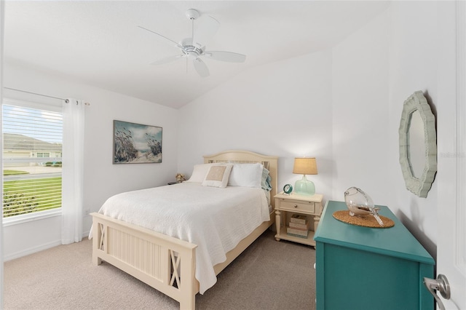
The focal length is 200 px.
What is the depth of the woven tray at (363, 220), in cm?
128.3
